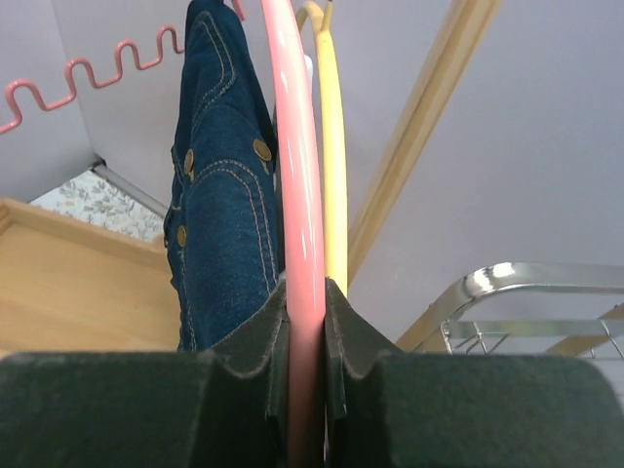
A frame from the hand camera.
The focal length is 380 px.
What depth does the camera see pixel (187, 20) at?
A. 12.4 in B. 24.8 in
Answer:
A
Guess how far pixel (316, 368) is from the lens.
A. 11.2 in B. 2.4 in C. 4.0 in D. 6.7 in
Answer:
C
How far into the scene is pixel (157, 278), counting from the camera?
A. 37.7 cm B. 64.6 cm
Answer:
B
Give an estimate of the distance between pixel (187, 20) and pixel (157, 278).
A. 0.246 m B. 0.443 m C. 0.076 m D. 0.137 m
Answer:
B
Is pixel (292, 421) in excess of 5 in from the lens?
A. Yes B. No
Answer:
B
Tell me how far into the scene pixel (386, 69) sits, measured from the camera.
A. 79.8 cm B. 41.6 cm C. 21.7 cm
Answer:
B
